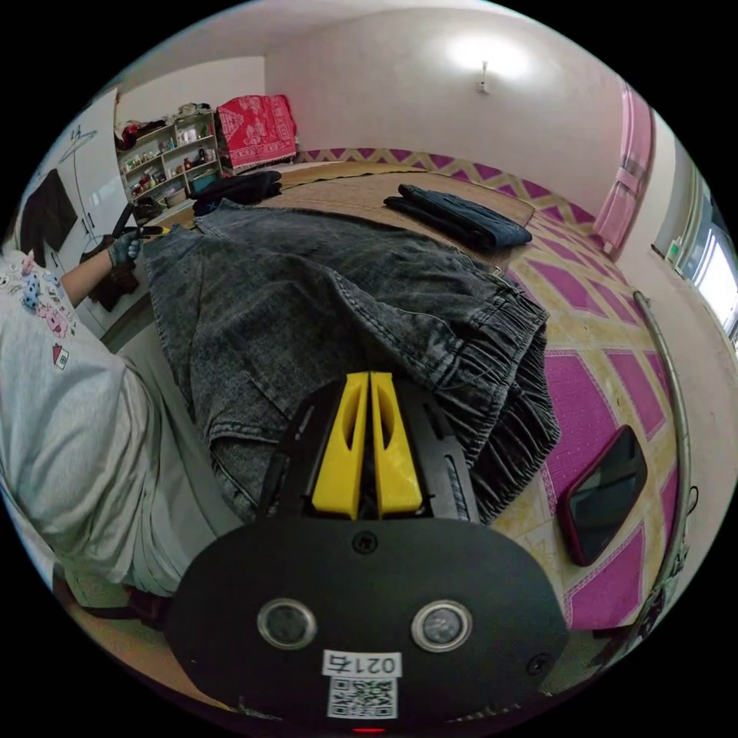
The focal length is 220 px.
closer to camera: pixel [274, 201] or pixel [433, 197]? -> Pixel [433, 197].
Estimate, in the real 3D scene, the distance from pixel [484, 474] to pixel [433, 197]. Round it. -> Approx. 25 in.
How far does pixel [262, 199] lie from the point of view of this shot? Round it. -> Approx. 26 in.
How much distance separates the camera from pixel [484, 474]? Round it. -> Approx. 5 in.
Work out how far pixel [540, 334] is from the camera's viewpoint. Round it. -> Approx. 9 in.
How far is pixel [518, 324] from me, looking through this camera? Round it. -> Approx. 9 in.
